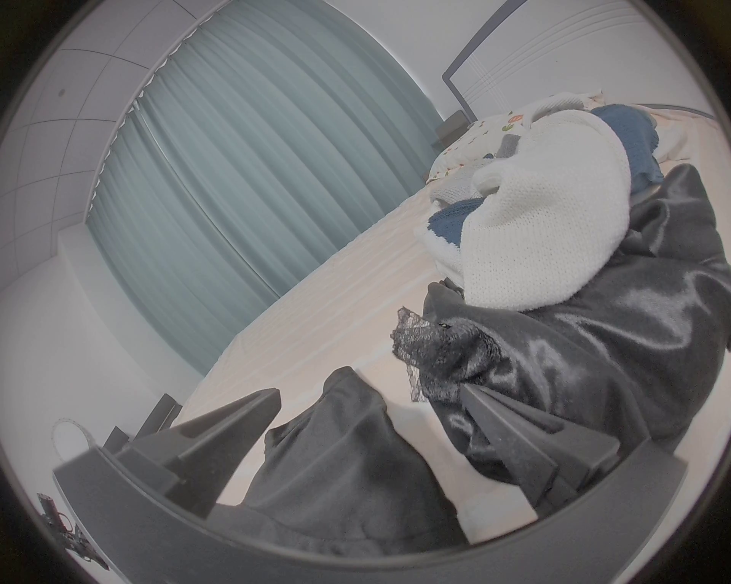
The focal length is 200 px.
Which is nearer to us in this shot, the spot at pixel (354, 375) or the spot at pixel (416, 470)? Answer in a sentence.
The spot at pixel (416, 470) is the nearer one.
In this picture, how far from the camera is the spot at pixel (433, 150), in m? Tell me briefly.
Somewhere near 1.155 metres.
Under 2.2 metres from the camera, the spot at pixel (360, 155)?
yes
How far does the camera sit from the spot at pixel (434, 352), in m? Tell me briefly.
Depth: 0.086 metres.
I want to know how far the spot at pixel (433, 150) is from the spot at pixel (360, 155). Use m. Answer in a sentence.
It's about 0.516 metres.
